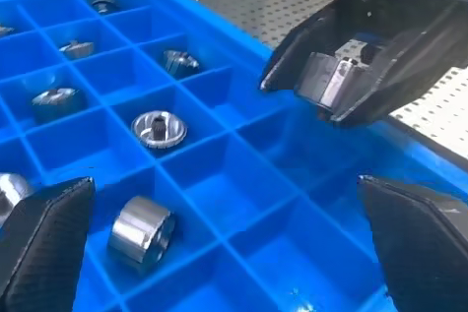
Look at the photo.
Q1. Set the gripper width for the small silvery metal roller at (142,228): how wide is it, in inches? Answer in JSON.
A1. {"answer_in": 1.2}

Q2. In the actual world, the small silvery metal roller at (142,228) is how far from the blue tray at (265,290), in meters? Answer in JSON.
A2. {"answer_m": 0.064}

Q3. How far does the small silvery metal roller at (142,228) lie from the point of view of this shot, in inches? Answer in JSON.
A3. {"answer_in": 7.5}

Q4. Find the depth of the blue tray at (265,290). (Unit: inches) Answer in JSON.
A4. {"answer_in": 6.7}

